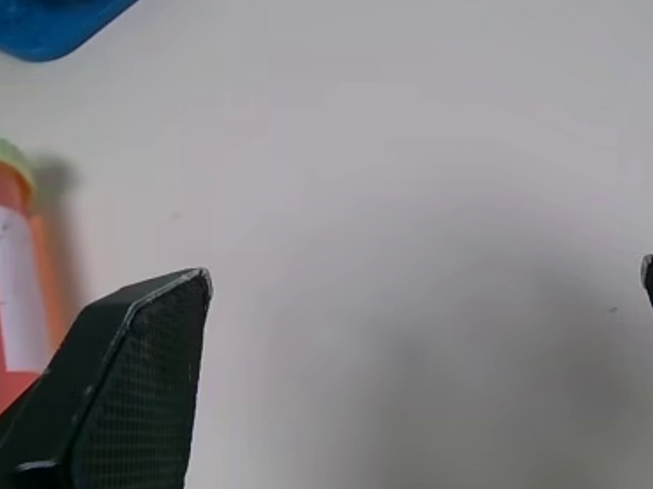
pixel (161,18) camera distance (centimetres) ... 30
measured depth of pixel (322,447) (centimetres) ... 17
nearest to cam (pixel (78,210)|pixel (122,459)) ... pixel (122,459)
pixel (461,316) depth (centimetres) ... 19
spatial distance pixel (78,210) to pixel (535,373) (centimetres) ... 15
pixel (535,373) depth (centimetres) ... 18
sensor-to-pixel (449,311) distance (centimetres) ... 19
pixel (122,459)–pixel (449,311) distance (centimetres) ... 14
